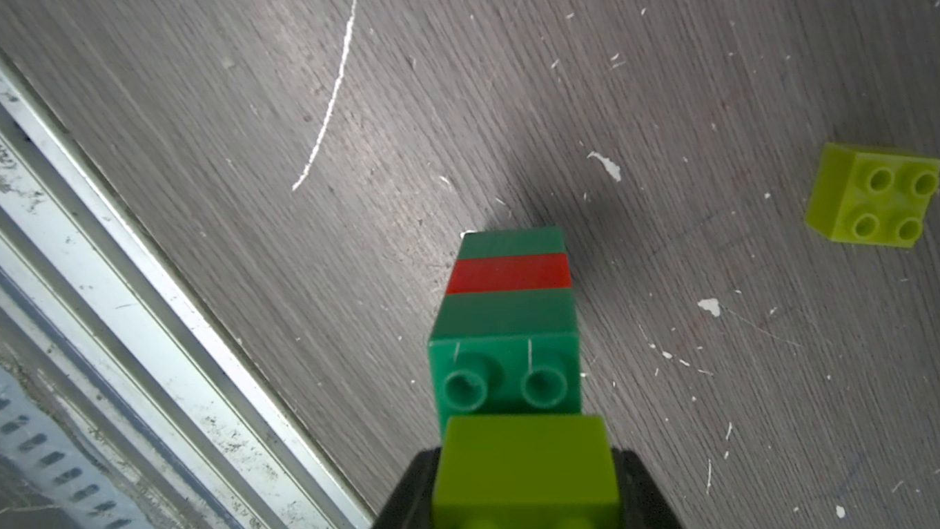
- Which would survive longer if the image were gradually cropped from the left: the small lime brick @ (874, 185) or the red block @ (506, 271)?
- The small lime brick.
- With zero at the image's left edge, would a horizontal ruler reading at the small lime brick @ (874, 185) exceed one at the red block @ (506, 271)?
- Yes.
- If the screen darkens row by row starting at the top, which of the red block @ (506, 271) or the small lime brick @ (874, 185) goes dark first?
- The small lime brick.
- If the camera's near clipping plane were pushed steadily outward, which of the green brick @ (502, 349) or the small lime brick @ (874, 185) would get clipped first?
- The green brick.
